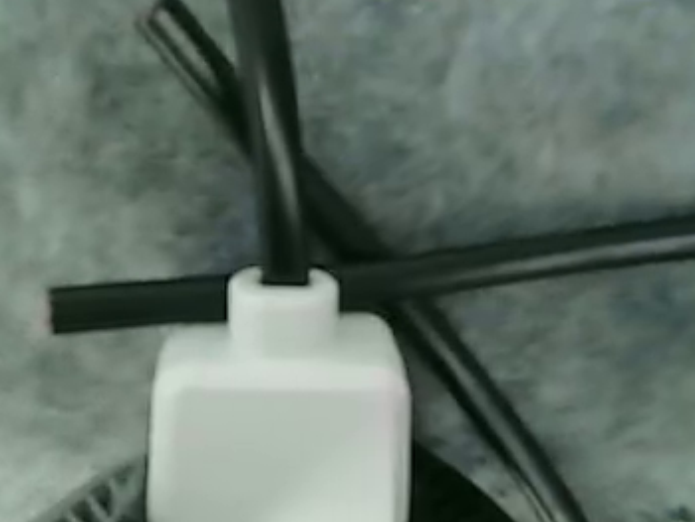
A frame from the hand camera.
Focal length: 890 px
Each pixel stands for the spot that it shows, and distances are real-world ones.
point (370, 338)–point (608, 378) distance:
3.2 cm
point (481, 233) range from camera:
11.1 cm
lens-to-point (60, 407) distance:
11.9 cm
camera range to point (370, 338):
10.7 cm
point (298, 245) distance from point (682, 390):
5.4 cm
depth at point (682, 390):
11.6 cm
